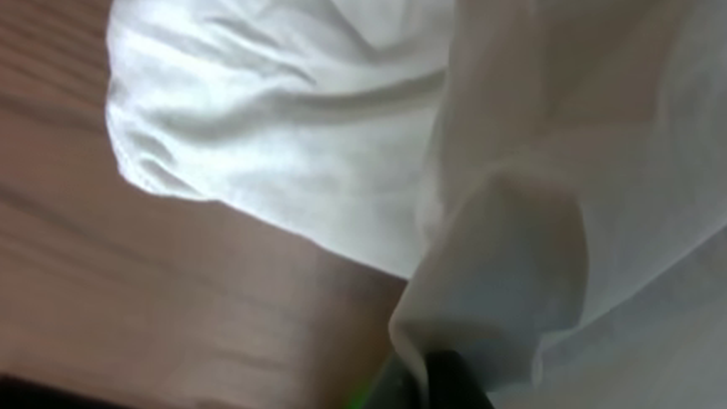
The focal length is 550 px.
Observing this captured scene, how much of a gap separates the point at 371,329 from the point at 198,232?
0.086 meters

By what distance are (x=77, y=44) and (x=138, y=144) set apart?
0.041 m

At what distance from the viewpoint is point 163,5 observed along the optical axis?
12.9 cm

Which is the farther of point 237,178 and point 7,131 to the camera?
point 7,131

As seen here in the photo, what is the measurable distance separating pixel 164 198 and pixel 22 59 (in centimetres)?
6.3

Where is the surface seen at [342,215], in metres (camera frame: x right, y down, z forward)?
(-0.006, 0.003, 0.174)

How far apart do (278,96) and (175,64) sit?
0.026 m

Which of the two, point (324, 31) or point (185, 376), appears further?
point (185, 376)

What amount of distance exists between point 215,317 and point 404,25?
175 mm

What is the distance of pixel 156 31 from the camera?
134 millimetres

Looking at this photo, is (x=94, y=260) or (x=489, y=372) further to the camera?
(x=94, y=260)

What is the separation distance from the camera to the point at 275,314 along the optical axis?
251mm

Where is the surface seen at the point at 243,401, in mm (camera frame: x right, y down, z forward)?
(-63, 105, 304)

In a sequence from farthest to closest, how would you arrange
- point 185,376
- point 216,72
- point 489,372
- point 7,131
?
point 185,376 → point 7,131 → point 216,72 → point 489,372

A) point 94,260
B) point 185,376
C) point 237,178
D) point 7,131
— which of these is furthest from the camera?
point 185,376

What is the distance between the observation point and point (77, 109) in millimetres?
191

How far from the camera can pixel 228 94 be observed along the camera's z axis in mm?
146

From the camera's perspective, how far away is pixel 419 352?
9.8 centimetres

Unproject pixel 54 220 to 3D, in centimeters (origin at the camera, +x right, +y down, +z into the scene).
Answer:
(-12.1, 0.6, 22.9)

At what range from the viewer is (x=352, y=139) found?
153 millimetres

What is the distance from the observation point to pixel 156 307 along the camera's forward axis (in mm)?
258

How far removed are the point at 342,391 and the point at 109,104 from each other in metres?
0.189

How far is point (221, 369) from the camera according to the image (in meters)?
0.285
